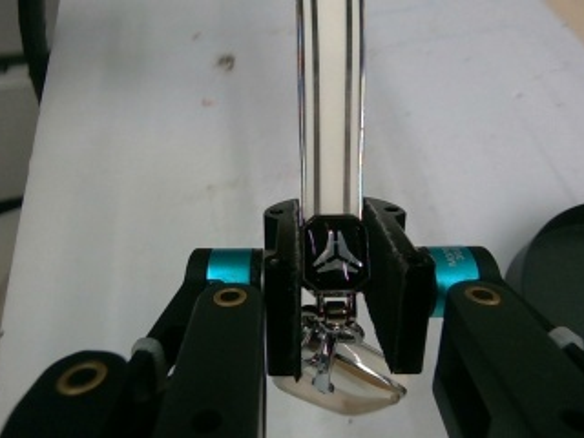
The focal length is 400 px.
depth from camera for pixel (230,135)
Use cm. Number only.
32.4
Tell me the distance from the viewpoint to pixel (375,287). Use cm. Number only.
9.1
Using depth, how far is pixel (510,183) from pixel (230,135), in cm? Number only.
21.8
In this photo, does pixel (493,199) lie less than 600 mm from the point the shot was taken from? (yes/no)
Yes.
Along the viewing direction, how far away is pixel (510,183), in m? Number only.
0.294
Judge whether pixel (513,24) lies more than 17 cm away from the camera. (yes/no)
Yes.
